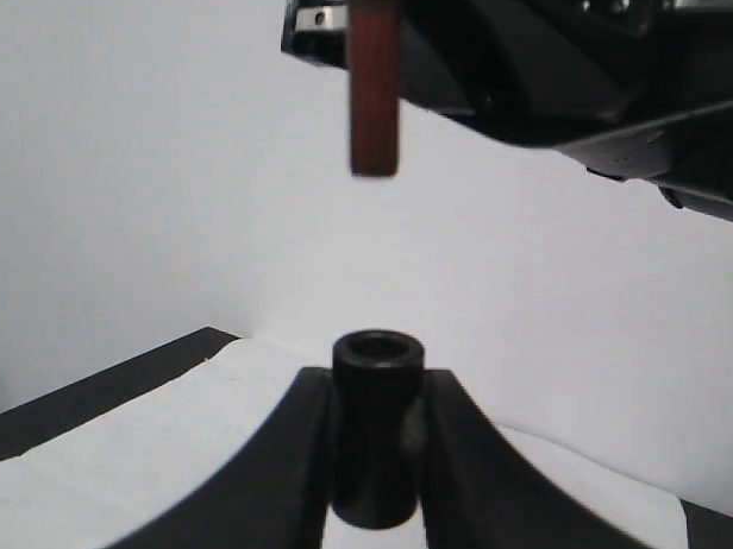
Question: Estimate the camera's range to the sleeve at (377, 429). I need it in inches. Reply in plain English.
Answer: The depth is 4.1 in.

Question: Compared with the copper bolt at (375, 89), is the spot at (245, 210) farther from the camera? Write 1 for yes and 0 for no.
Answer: 1

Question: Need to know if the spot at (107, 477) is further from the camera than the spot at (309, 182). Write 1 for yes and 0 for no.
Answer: 0

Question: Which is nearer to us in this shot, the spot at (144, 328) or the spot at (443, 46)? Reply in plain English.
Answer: Pretty sure it's the spot at (443, 46).

